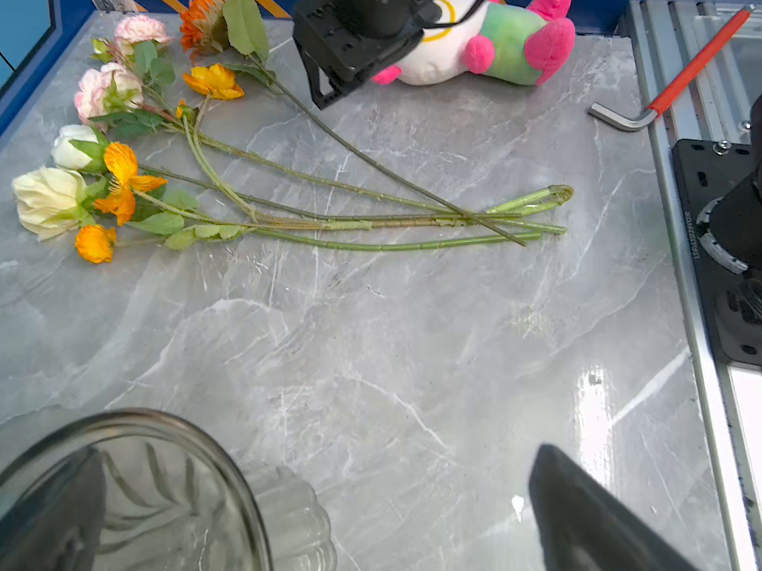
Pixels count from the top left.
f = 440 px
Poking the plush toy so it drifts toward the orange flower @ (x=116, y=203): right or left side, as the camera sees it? right
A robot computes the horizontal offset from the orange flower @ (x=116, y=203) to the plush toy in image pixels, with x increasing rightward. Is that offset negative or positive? positive
